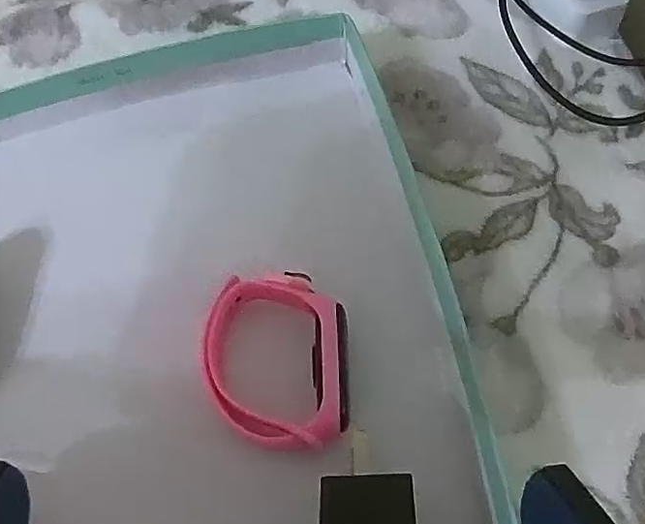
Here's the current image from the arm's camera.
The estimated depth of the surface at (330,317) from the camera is 20.1 centimeters.
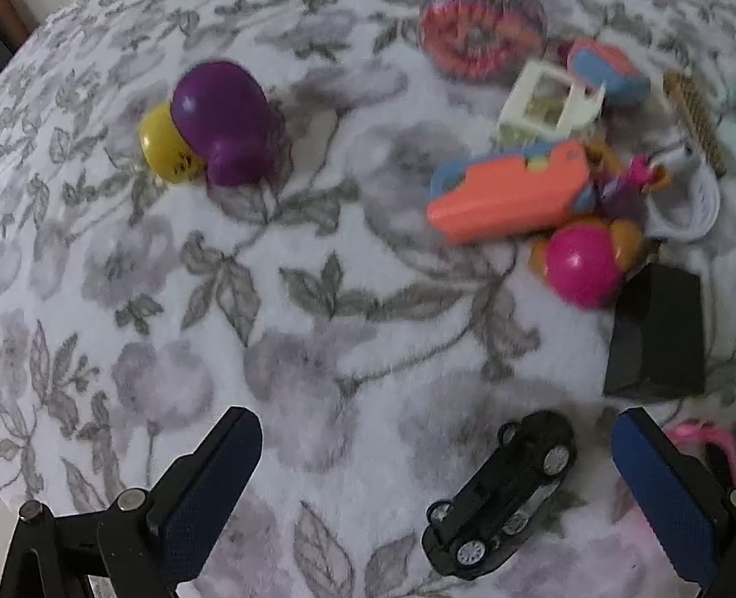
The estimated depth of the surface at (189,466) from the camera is 8.4 centimeters.
